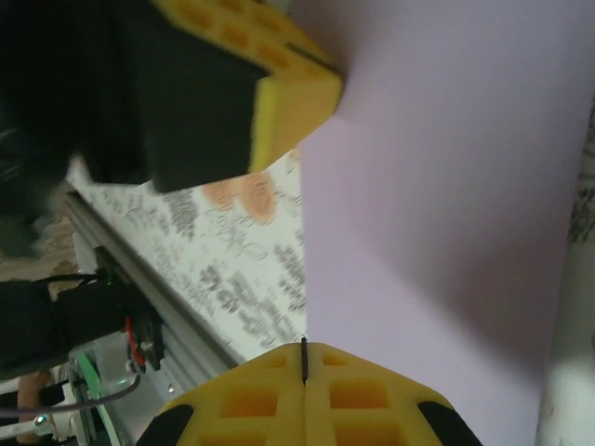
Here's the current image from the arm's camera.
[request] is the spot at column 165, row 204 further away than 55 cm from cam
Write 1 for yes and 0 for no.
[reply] 0
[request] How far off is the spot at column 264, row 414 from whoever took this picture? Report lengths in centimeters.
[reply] about 7.1 cm
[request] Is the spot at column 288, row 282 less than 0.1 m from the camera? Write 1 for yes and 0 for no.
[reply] 0
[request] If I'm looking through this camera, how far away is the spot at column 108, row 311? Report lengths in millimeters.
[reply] about 390 mm
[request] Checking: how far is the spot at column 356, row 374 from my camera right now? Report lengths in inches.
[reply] about 2.8 in
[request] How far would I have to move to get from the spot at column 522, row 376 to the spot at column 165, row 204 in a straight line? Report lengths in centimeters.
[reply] about 25.0 cm
